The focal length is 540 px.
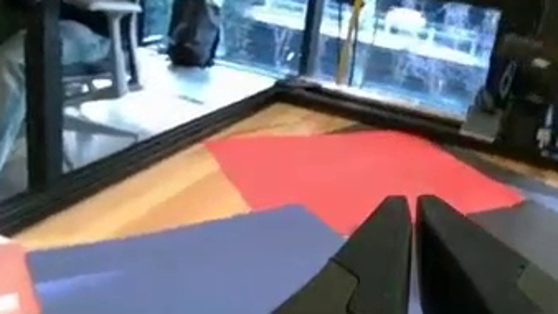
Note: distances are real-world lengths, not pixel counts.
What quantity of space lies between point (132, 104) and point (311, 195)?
99.05 inches

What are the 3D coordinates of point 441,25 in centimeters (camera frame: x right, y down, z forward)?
(105.3, -85.1, 331.5)

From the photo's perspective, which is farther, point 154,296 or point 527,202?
point 527,202

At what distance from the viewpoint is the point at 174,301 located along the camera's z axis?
15.00 inches

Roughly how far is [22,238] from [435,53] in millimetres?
3281

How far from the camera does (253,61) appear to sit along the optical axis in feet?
12.770

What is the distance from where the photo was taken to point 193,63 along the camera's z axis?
391.0 centimetres

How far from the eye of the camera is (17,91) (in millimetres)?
1787

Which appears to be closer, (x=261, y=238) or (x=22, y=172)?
(x=261, y=238)

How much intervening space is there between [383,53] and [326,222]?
10.423 ft

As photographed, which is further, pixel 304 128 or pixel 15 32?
pixel 15 32

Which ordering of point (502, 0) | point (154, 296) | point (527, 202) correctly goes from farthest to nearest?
point (502, 0) > point (527, 202) > point (154, 296)

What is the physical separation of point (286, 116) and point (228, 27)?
3.248 m

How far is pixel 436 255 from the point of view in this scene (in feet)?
0.287

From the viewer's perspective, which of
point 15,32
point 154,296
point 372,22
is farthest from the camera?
point 372,22

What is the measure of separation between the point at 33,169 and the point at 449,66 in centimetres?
262.2

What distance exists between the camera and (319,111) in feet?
2.676

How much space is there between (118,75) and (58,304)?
6.204 feet

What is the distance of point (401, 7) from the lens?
337.5cm

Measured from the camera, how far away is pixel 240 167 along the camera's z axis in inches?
23.50

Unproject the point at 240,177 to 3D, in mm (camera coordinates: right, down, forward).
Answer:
(-38, 21, 570)

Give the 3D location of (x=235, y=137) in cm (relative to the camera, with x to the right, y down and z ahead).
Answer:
(-5.1, -2.4, 67.4)

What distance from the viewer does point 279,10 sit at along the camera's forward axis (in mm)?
3694
